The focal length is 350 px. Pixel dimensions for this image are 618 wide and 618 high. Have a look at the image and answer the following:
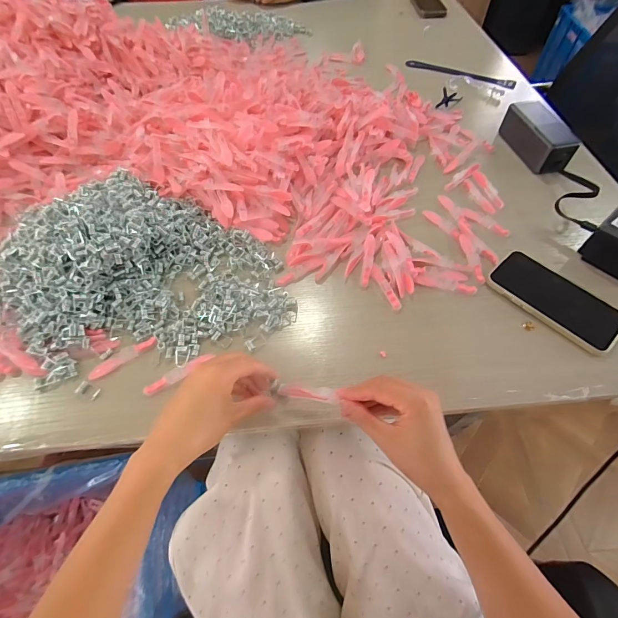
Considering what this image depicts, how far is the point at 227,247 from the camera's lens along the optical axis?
0.48 m

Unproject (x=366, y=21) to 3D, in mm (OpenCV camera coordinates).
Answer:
(145, -726, 886)

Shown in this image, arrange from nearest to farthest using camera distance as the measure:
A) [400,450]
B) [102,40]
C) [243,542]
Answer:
[400,450]
[243,542]
[102,40]

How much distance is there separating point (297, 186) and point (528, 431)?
1.04m

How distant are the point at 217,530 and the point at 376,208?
1.477 ft

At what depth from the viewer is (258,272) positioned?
460mm

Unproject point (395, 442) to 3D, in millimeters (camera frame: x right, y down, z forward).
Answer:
(74, 114, 300)

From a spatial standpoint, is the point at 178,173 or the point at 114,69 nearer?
the point at 178,173

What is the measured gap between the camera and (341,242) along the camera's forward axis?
474 mm

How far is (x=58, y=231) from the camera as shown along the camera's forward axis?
1.375ft

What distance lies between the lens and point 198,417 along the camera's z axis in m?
0.29

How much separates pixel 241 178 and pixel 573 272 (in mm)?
465

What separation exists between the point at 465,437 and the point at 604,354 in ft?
2.37

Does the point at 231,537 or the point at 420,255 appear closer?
the point at 231,537

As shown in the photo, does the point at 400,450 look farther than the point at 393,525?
No

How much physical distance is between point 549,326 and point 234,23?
2.997 feet

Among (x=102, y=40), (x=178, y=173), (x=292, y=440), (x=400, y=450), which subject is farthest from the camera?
(x=102, y=40)

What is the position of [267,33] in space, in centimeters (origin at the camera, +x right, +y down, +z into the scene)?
(-9.6, -63.9, 81.3)

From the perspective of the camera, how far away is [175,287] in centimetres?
45.0

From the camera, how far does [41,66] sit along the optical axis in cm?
61.3

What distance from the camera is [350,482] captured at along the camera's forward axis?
0.38 meters

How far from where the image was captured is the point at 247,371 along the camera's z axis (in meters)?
0.32

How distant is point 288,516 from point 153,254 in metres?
0.36
